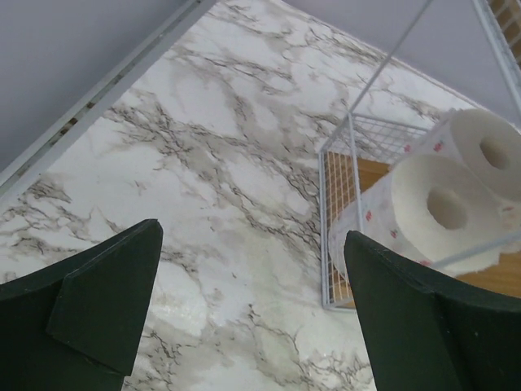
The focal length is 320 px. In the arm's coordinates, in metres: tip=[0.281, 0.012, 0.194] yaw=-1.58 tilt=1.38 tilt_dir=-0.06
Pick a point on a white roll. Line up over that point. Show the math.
White roll: at (429, 211)
Where the gripper would land: (207, 306)
Offset right in the image ≈ 0.164 m
Offset up in the image ≈ 0.063 m
Image right, in the arm's axes = (cos(yaw), sin(yaw)) = (cos(-1.58), sin(-1.58)) = (-0.009, -1.000)
Image up, in the arm's axes = (-sin(yaw), cos(yaw)) = (1.000, -0.009)
Move = offset right × image right + offset up × image up = 0.164 × (-0.009, -1.000) + 0.063 × (1.000, -0.009) = (0.062, -0.165) m
New position = tip + move = (0.281, 0.012) + (0.062, -0.165) = (0.343, -0.153) m
Length of the move = √(0.062² + (-0.165)²) = 0.176 m
Lined up before moving (within 0.02 m)? 0.176 ≥ 0.02, so no
